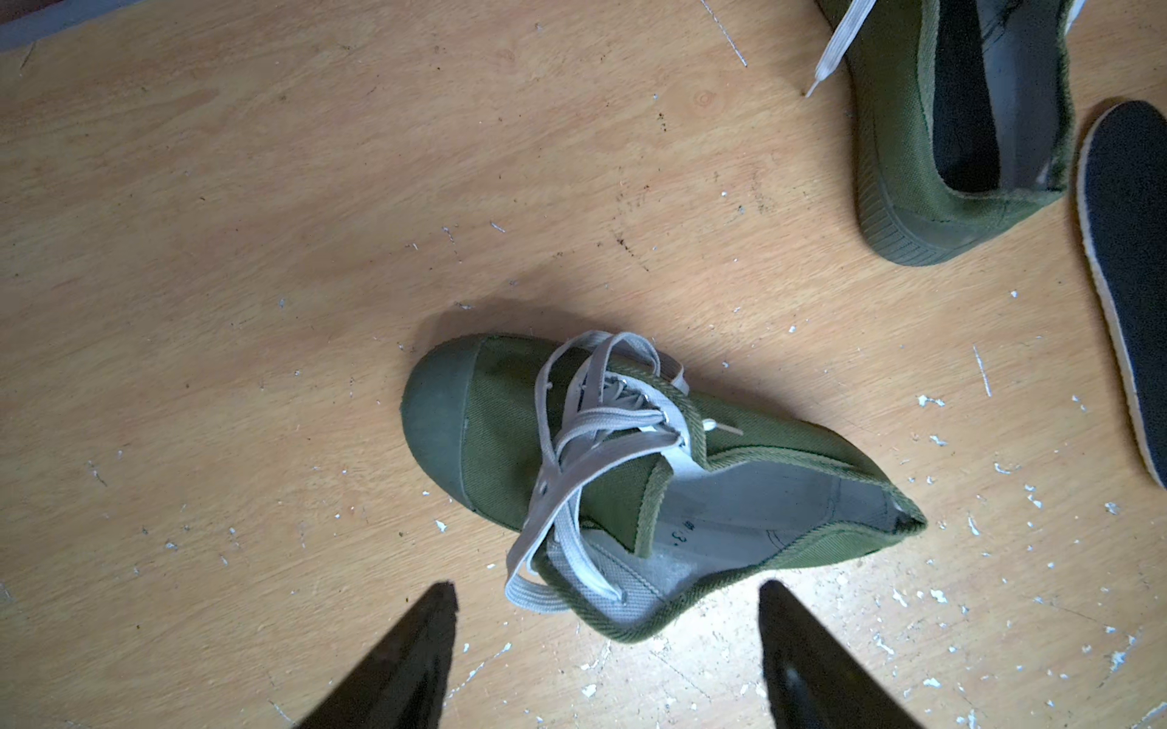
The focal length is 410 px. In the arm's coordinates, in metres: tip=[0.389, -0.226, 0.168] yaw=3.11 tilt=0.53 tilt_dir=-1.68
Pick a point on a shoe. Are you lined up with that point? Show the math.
Shoe: at (529, 408)
Going straight down, the gripper lands at: (583, 471)
Offset right in the image: about -0.027 m
Offset up in the image: about 0.038 m
Image right, in the arm's axes = (cos(yaw), sin(yaw)) = (cos(3.11), sin(3.11)) = (-1.000, 0.032)
Image up, in the arm's axes = (-sin(yaw), cos(yaw)) = (-0.032, -1.000)
Move = offset right * image right + offset up * image up = -0.027 * (-1.000, 0.032) + 0.038 * (-0.032, -1.000) = (0.026, -0.039) m
Goal = tip + move = (0.389, -0.226) + (0.026, -0.039) = (0.415, -0.265) m
Length of the move = sqrt(0.026^2 + (-0.039)^2) = 0.047 m
Lined up (within 0.02 m)? 0.047 >= 0.02, so no
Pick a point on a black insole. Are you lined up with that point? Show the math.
Black insole: at (962, 102)
Going straight down, the gripper lands at: (583, 471)
Offset right in the image: about 0.216 m
Offset up in the image: about 0.199 m
Image right, in the arm's axes = (cos(yaw), sin(yaw)) = (cos(3.11), sin(3.11)) = (-1.000, 0.032)
Image up, in the arm's axes = (-sin(yaw), cos(yaw)) = (-0.032, -1.000)
Move = offset right * image right + offset up * image up = 0.216 * (-1.000, 0.032) + 0.199 * (-0.032, -1.000) = (-0.222, -0.192) m
Goal = tip + move = (0.389, -0.226) + (-0.222, -0.192) = (0.167, -0.418) m
Length of the move = sqrt((-0.222)^2 + (-0.192)^2) = 0.294 m
Lined up (within 0.02 m)? 0.294 >= 0.02, so no
